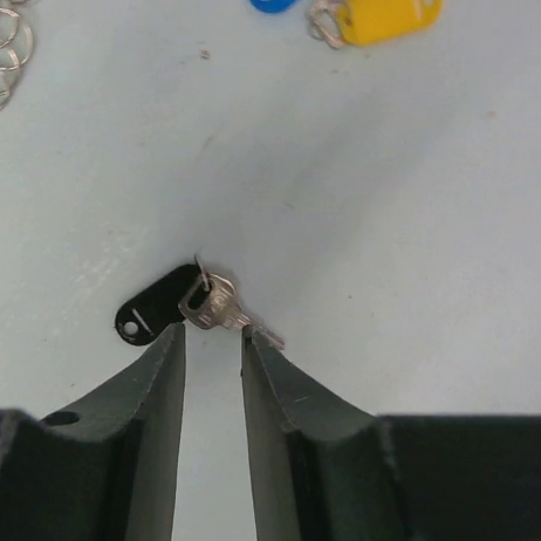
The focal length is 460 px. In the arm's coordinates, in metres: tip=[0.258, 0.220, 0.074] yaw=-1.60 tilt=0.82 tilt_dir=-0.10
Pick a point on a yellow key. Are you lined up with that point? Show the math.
Yellow key: pixel (368, 21)
Where the gripper would land, going straight down: (204, 311)
Gap right in the image ≈ 0.070 m
Gap up in the image ≈ 0.124 m
Image right, in the arm's axes = (cos(yaw), sin(yaw)) = (cos(-1.60), sin(-1.60)) = (-0.029, -1.000)
Image up, in the arm's axes = (-sin(yaw), cos(yaw)) = (1.000, -0.029)
Move = gap right * image right + gap up * image up = 0.070 * (-0.029, -1.000) + 0.124 * (1.000, -0.029) = (0.122, -0.074) m
Target = tip + move = (0.258, 0.220) + (0.122, -0.074) = (0.380, 0.146) m
Distance to move = sqrt(0.122^2 + (-0.074)^2) = 0.143 m
Lined up (within 0.02 m)? 0.143 >= 0.02, so no
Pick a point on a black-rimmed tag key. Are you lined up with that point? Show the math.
Black-rimmed tag key: pixel (146, 314)
Where the gripper would land, going straight down: (204, 311)
Gap right in the image ≈ -0.026 m
Gap up in the image ≈ -0.001 m
Image right, in the arm's axes = (cos(yaw), sin(yaw)) = (cos(-1.60), sin(-1.60)) = (-0.029, -1.000)
Image up, in the arm's axes = (-sin(yaw), cos(yaw)) = (1.000, -0.029)
Move = gap right * image right + gap up * image up = -0.026 * (-0.029, -1.000) + (-0.001) * (1.000, -0.029) = (0.000, 0.026) m
Target = tip + move = (0.258, 0.220) + (0.000, 0.026) = (0.258, 0.246) m
Distance to move = sqrt(0.000^2 + 0.026^2) = 0.026 m
Lined up (within 0.02 m)? 0.026 >= 0.02, so no
